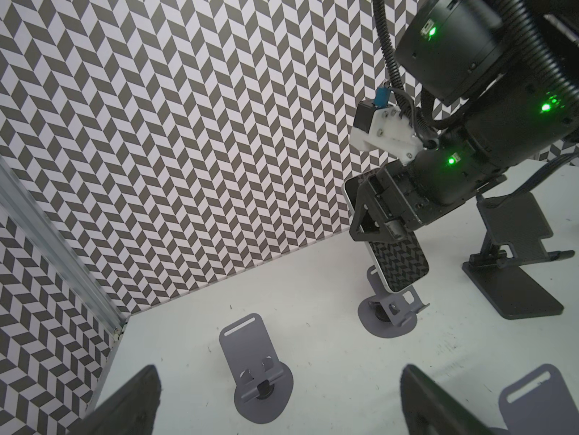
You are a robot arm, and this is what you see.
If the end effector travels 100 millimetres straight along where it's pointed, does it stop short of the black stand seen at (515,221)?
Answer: yes
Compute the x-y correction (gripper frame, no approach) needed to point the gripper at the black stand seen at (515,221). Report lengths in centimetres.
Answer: It's 32.6 centimetres right and 4.4 centimetres down.
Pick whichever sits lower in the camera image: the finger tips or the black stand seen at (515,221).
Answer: In the camera image, the finger tips appear lower than the black stand seen at (515,221).
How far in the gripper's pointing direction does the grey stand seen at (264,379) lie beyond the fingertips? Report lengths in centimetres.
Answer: Around 13.5 centimetres forward.
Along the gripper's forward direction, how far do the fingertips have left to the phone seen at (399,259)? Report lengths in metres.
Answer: Roughly 0.195 metres ahead of the tips.
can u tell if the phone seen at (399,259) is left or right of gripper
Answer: Right for the phone seen at (399,259).
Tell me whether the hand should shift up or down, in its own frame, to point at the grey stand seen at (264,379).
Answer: Go down.
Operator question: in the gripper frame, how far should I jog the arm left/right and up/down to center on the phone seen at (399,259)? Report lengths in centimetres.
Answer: Go 16.0 centimetres right and 7.6 centimetres down.
